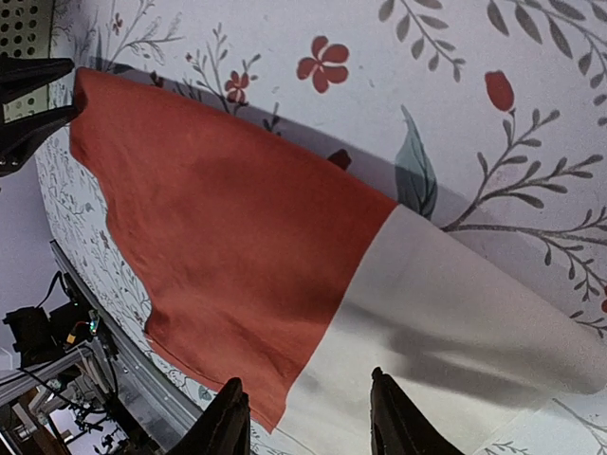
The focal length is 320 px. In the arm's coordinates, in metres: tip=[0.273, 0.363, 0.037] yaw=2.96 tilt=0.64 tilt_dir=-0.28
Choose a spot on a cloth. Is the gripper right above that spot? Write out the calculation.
Cloth: pixel (323, 283)
Spot straight below the gripper: (344, 353)
Error right in the image ≈ -0.007 m
Error up in the image ≈ 0.028 m
Image right, in the arm's axes = (cos(yaw), sin(yaw)) = (cos(2.96), sin(2.96)) = (-0.984, 0.181)
Image up, in the arm's axes = (-sin(yaw), cos(yaw)) = (-0.181, -0.984)
Move = error right × image right + error up × image up = -0.007 × (-0.984, 0.181) + 0.028 × (-0.181, -0.984) = (0.002, -0.029) m
Target = tip + move = (0.273, 0.363) + (0.002, -0.029) = (0.275, 0.334) m
Length of the move = √(0.002² + (-0.029)²) = 0.029 m
Lined up (within 0.02 m)? 0.029 ≥ 0.02, so no
